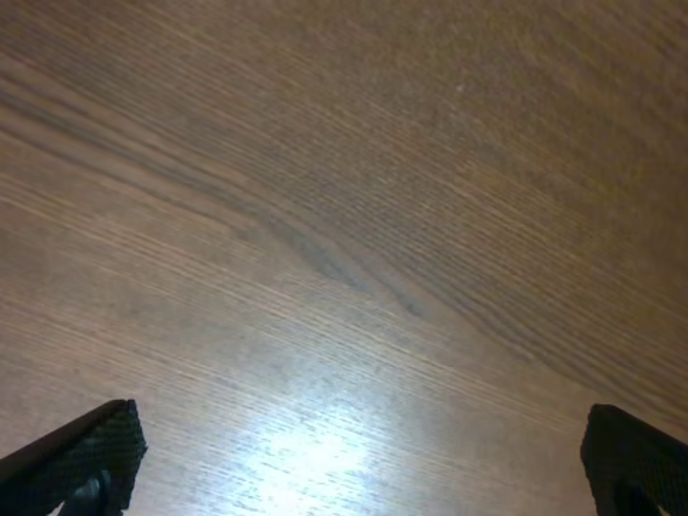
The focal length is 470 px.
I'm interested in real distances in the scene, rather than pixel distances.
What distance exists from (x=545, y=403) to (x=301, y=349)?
15.0cm

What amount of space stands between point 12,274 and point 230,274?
0.093 metres

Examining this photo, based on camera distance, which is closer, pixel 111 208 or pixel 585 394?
pixel 111 208

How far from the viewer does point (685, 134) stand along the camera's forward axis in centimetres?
23.7

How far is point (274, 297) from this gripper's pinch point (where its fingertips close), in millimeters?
139

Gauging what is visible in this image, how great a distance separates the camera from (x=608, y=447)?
8.4cm

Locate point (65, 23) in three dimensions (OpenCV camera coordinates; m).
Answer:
(-0.110, -0.092, 0.185)

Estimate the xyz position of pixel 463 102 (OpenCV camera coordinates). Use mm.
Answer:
(56, -73, 216)

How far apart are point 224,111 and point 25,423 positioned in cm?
17.7

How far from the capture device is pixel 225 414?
0.242m

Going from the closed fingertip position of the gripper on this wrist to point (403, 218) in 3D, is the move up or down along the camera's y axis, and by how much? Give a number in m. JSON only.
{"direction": "up", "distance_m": 0.054}

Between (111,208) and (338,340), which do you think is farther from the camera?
(338,340)

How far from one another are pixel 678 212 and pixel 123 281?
0.290 meters

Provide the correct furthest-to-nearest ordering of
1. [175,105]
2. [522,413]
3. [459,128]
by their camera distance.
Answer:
[522,413] → [459,128] → [175,105]

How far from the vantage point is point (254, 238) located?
8.62 inches

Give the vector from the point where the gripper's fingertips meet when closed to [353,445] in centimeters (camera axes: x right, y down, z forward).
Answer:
(0.3, 7.0, 16.4)

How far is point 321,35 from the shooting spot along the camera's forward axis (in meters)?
0.199

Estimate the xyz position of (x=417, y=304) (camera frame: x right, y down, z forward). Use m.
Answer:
(0.039, 0.024, 0.241)

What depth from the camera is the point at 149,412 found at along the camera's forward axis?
0.772 feet

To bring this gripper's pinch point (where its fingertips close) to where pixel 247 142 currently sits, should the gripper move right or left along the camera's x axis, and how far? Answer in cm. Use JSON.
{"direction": "left", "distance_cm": 4.5}

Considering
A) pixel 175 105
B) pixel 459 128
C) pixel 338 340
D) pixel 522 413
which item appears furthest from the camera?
pixel 522 413

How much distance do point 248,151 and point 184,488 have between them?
7.12 inches

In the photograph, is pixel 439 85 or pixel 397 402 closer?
pixel 439 85

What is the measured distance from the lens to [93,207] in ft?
0.672

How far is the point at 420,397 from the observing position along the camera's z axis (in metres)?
0.257

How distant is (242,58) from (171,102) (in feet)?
0.117

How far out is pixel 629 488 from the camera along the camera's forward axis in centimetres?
7.8
